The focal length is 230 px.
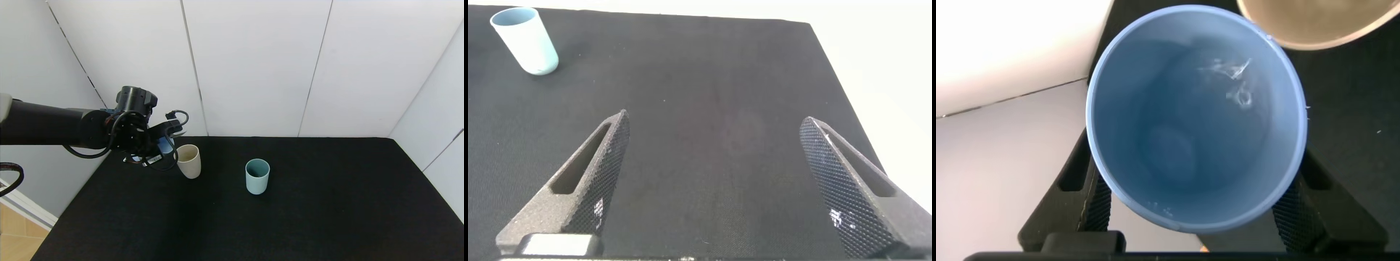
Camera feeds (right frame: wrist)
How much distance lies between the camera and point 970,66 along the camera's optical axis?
0.31 metres

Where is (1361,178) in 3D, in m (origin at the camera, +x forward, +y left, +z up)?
(0.208, -0.178, -0.044)

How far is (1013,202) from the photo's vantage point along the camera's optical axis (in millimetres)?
347

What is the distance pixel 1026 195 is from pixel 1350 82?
42.4 cm

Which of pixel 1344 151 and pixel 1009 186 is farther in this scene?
pixel 1009 186

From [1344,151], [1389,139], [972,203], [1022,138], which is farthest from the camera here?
[1022,138]

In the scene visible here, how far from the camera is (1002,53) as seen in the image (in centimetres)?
31.9

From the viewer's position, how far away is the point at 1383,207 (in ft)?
0.67

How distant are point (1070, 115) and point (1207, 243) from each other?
1.106 feet

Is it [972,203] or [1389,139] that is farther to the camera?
[972,203]

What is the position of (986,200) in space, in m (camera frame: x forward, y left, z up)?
(0.335, 0.256, -0.102)

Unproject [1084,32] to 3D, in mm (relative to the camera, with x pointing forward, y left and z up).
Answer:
(369, 124, 154)

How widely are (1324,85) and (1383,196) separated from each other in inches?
4.28

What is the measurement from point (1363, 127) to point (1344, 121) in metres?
0.01

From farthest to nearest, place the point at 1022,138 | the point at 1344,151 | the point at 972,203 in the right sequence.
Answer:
1. the point at 1022,138
2. the point at 972,203
3. the point at 1344,151

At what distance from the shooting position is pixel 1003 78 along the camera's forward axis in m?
0.36

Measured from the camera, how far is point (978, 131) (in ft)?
1.21

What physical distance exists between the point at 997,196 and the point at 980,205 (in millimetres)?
23

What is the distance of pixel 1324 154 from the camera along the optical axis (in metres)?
0.22

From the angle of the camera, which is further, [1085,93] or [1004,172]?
[1085,93]

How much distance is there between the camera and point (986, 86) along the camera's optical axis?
0.35 meters

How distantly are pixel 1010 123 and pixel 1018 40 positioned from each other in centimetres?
15.0

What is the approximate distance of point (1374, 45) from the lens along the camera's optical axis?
17.4 cm
